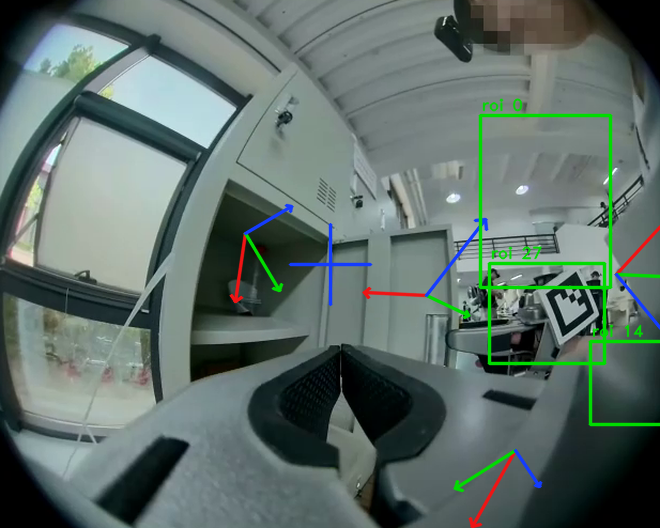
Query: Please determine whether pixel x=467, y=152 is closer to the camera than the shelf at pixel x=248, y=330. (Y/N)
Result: N
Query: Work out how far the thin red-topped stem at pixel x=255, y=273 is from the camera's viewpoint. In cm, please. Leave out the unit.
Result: 52.5
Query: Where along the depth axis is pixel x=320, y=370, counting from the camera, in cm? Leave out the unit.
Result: 7.9
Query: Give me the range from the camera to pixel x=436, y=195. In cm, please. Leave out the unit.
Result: 470.5
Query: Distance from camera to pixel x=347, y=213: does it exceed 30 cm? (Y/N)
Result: Y
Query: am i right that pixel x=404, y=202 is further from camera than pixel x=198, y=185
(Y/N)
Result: Y
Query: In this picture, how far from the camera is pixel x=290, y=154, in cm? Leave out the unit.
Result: 27.6
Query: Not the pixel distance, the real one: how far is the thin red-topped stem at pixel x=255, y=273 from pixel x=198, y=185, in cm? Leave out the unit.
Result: 40.4
